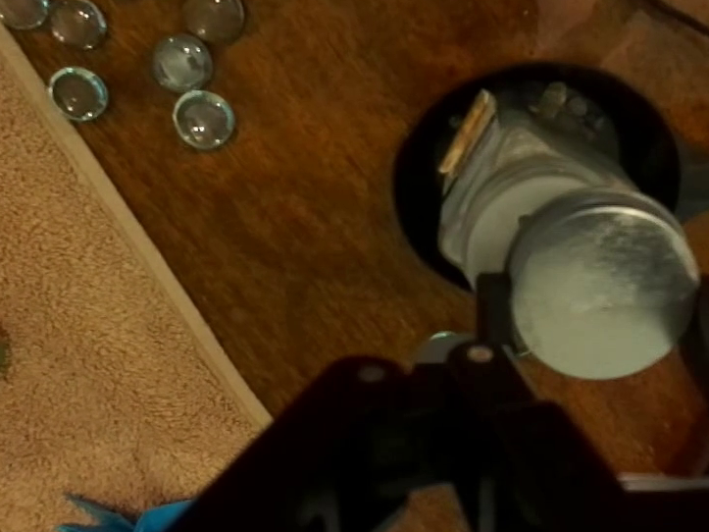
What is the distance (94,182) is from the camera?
0.283m

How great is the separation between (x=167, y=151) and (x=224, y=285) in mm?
56

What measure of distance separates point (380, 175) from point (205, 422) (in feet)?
0.432

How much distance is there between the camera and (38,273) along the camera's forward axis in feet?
0.974

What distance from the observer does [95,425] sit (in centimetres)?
32.3

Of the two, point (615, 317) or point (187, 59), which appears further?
point (187, 59)

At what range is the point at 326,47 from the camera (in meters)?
0.254

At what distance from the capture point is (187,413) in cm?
31.7

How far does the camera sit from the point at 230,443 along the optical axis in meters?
0.321

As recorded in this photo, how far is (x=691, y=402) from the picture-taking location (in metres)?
0.292

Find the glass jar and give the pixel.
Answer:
(503, 208)

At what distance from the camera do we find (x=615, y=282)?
0.153 metres

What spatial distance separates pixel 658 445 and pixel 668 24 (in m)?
0.178

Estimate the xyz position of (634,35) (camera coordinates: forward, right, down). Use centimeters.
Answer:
(23.9, 9.8, -8.1)

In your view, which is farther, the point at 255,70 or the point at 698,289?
the point at 255,70

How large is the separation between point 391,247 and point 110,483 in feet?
0.540

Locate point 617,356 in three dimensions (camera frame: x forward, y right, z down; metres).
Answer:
(0.158, 0.060, 0.021)

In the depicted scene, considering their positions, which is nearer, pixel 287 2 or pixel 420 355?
pixel 287 2

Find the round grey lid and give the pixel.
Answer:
[601,272]

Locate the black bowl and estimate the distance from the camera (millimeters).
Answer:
(654, 148), 223 millimeters
